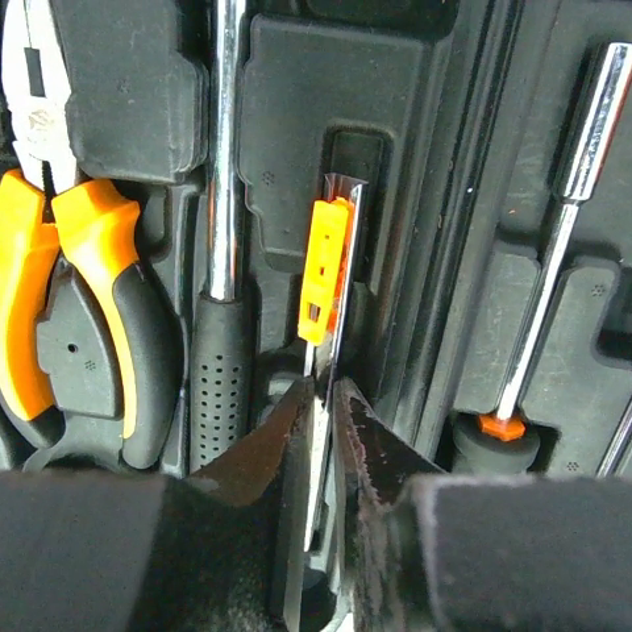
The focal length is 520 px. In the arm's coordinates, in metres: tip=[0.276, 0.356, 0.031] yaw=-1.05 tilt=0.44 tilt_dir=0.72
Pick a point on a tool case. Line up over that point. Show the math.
Tool case: pixel (436, 102)
Going straight down, the gripper lands at: (323, 386)
Offset right in the picture: about 0.025 m
Offset up in the picture: about 0.076 m
Picture right, in the arm's axes = (cos(yaw), sin(yaw)) = (cos(-1.05), sin(-1.05)) = (0.498, -0.867)
Picture up, in the arm's axes = (-sin(yaw), cos(yaw)) = (0.867, 0.498)
Move = offset right * picture right + offset up * picture up = 0.025 * (0.498, -0.867) + 0.076 * (0.867, 0.498) = (0.078, 0.016) m
New position = tip + move = (0.276, 0.356) + (0.078, 0.016) = (0.354, 0.372) m
Length of the move = sqrt(0.078^2 + 0.016^2) = 0.080 m
Lined up to begin with (within 0.02 m)? 0.080 >= 0.02, so no
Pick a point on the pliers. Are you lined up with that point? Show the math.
Pliers: pixel (48, 211)
Going straight down, the gripper lands at: (323, 386)
Offset right in the picture: about -0.071 m
Offset up in the picture: about 0.050 m
Picture right, in the arm's axes = (cos(yaw), sin(yaw)) = (cos(-1.05), sin(-1.05)) = (0.498, -0.867)
Picture up, in the arm's axes = (-sin(yaw), cos(yaw)) = (0.867, 0.498)
Move = offset right * picture right + offset up * picture up = -0.071 * (0.498, -0.867) + 0.050 * (0.867, 0.498) = (0.008, 0.086) m
New position = tip + move = (0.276, 0.356) + (0.008, 0.086) = (0.284, 0.442) m
Length of the move = sqrt(0.008^2 + 0.086^2) = 0.086 m
Lined up (within 0.02 m)? 0.086 >= 0.02, so no
